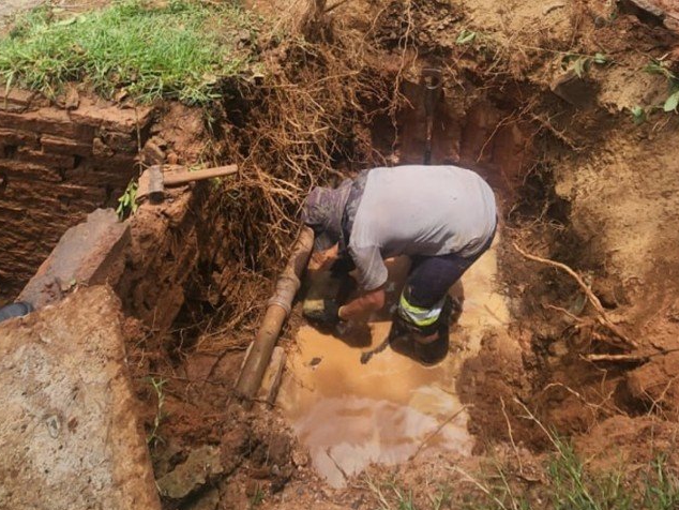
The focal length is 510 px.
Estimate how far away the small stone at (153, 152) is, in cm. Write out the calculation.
Endpoints: (151, 138), (151, 165)
Physical size ≈ 15.5 cm
Apparent size = 165 - 138 = 27 px
Depth = focal length × physical size / apparent size = 510 × 15.5 / 27 = 292.8 cm
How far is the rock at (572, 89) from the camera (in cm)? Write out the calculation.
Endpoints: (552, 81), (595, 103)
Physical size ≈ 35.8 cm
Apparent size = √((595 - 552)² + (103 - 81)²) = 48 px
Depth = focal length × physical size / apparent size = 510 × 35.8 / 48 = 380.4 cm
